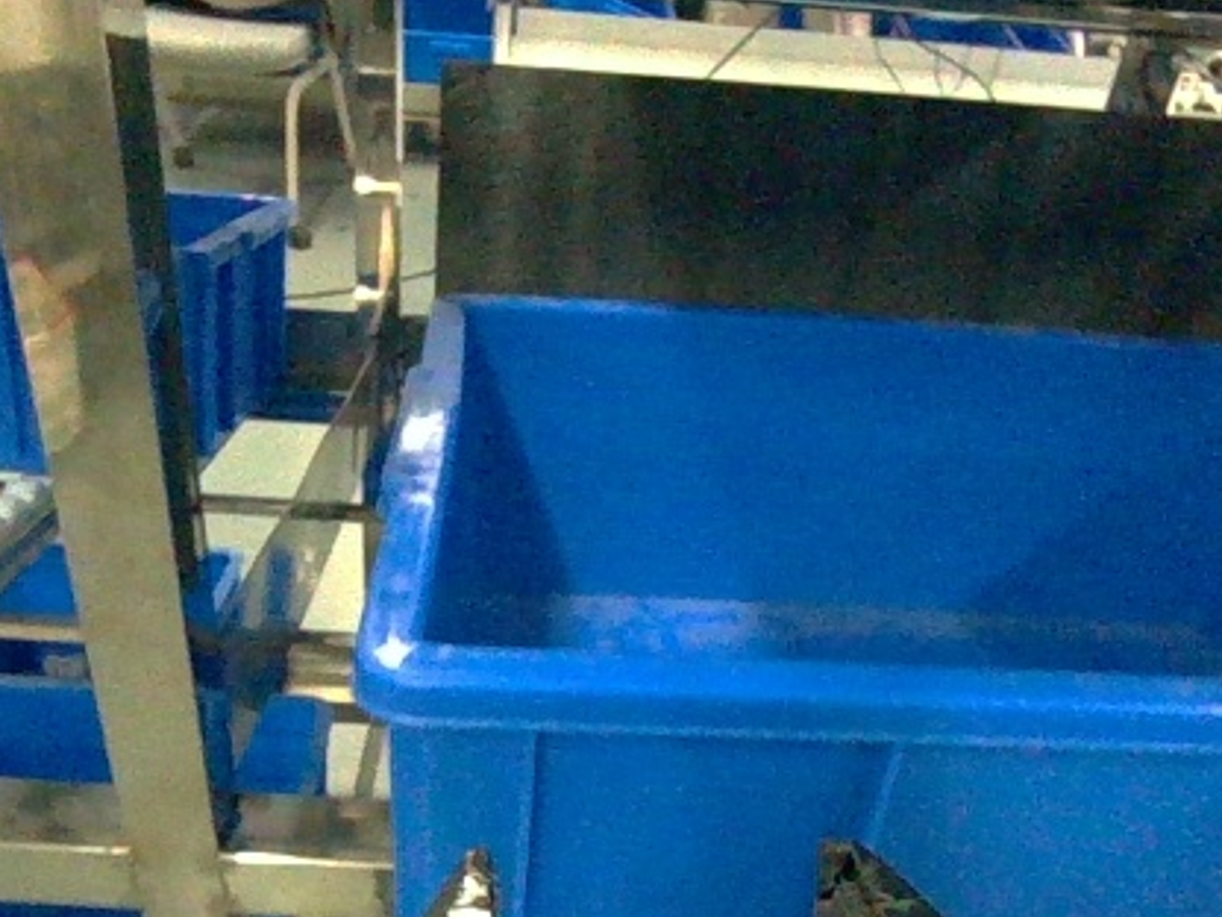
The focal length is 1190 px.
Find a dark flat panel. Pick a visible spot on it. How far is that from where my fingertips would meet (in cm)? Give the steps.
Where the fingertips would meet: at (663, 885), depth: about 10.0 cm
Dark flat panel: at (920, 198), depth: about 57.0 cm
Ahead = object depth - fingertip depth = 57.0 - 10.0 = 47.0 cm
Right of the fingertips: about 16.5 cm
Down from the fingertips: about -22.4 cm
Total distance = sqrt(ahead^2 + right^2 + down^2) = sqrt(47.0^2 + 16.5^2 + (-22.4)^2) = 54.6 cm
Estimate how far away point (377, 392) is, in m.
1.027
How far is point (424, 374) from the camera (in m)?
0.481
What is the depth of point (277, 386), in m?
1.026
